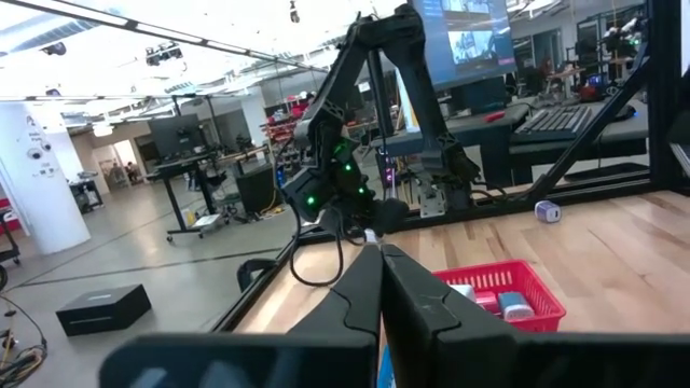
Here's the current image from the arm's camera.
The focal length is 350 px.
How far are the spot at pixel (450, 243) and the spot at pixel (88, 336) from each other, in centimeters?
Answer:
279.2
Range to the spot at pixel (480, 308), in centimeters?
Answer:
6.6
Looking at this photo, what's the depth of the spot at pixel (450, 243), in centimeters?
Answer:
62.5
